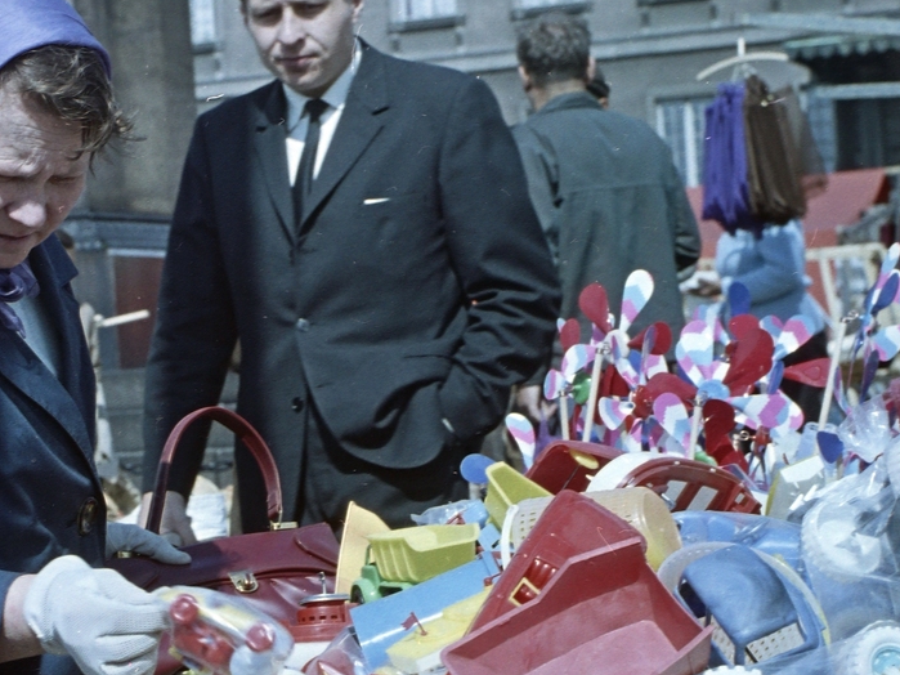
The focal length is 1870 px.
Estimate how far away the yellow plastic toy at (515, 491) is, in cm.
240.6
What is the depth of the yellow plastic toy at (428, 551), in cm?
241.0
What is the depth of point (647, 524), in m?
2.127
